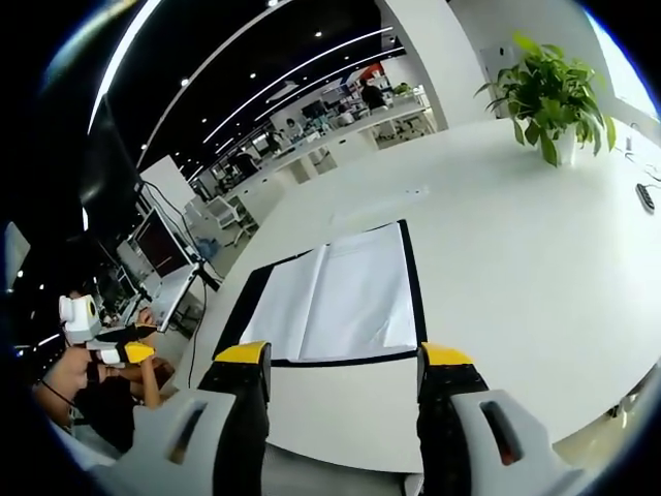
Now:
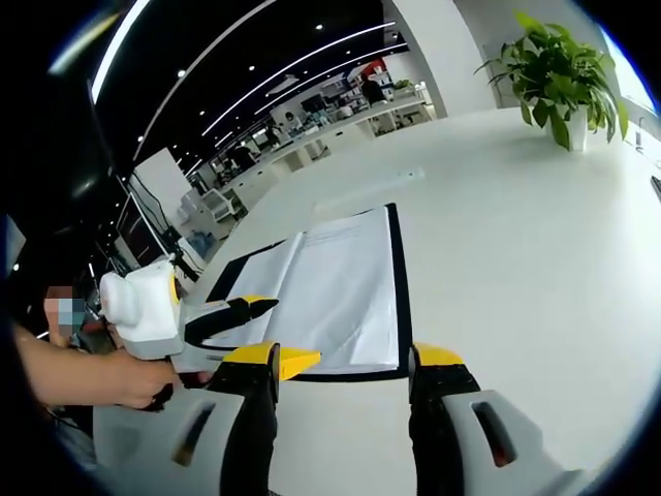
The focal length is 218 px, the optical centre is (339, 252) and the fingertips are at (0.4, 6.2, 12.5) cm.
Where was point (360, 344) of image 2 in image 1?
[389, 331]
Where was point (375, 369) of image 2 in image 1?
[403, 350]
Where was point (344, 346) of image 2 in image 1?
[377, 334]
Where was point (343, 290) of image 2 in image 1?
[370, 293]
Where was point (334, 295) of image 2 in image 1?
[363, 297]
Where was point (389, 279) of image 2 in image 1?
[406, 284]
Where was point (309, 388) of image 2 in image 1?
[353, 369]
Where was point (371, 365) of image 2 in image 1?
[400, 346]
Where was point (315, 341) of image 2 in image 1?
[353, 333]
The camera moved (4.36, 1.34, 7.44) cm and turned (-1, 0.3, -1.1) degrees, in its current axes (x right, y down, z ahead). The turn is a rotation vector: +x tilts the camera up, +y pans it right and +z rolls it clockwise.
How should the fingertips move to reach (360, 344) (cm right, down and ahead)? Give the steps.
In image 1: (389, 331)
Lens distortion: too large to triangulate
Depth by eye: about 20.8 cm
Right of the camera: about 2.1 cm
Down from the camera: about 9.4 cm
From the fingertips = (right, down, depth) - fingertips = (2.1, 9.4, 20.8) - (0.4, 6.2, 12.5) = (1.7, 3.2, 8.3) cm
Between the fingers? no
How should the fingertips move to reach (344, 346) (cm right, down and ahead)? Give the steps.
In image 1: (377, 334)
Lens distortion: too large to triangulate
Depth by eye: about 21.5 cm
Right of the camera: about 0.5 cm
Down from the camera: about 9.9 cm
From the fingertips = (right, down, depth) - fingertips = (0.5, 9.9, 21.5) - (0.4, 6.2, 12.5) = (0.1, 3.7, 9.0) cm
Between the fingers? no
